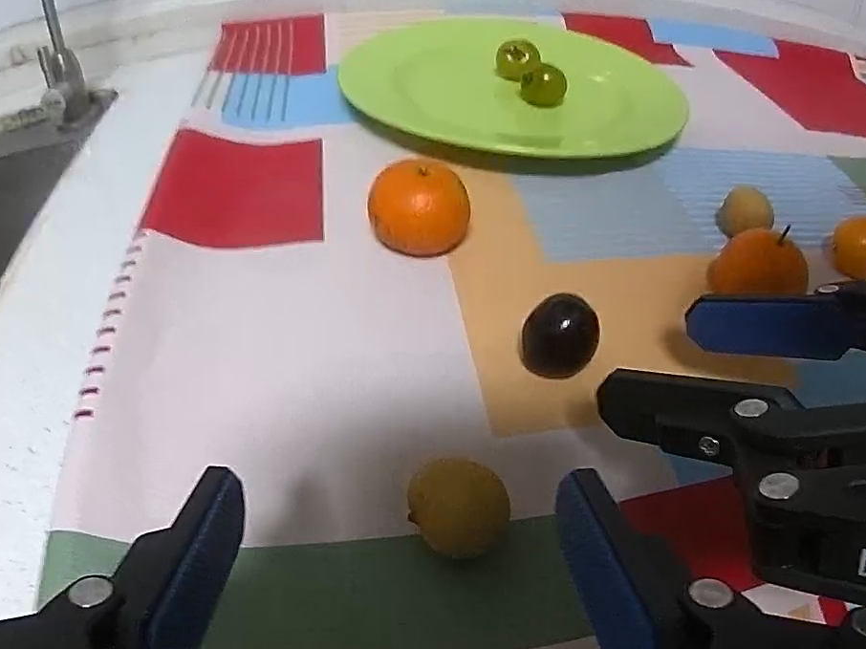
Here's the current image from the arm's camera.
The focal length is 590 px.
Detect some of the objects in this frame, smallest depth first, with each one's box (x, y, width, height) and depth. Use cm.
- black oval fruit: [520, 293, 79, 86], 18.2 cm
- small orange fruit: [367, 158, 103, 99], 22.0 cm
- black oval fruit: [495, 39, 46, 42], 34.8 cm
- green oval plate: [339, 17, 349, 142], 35.2 cm

